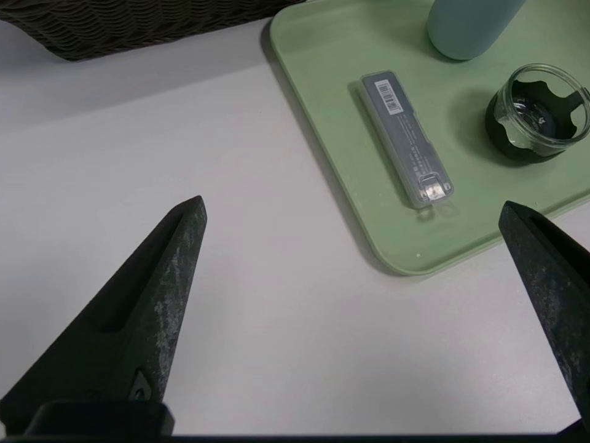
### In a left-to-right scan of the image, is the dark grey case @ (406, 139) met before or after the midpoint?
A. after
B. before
A. after

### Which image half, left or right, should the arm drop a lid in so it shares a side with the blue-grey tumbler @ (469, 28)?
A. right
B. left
A. right

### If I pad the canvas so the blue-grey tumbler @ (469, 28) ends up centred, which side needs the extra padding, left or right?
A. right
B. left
A. right

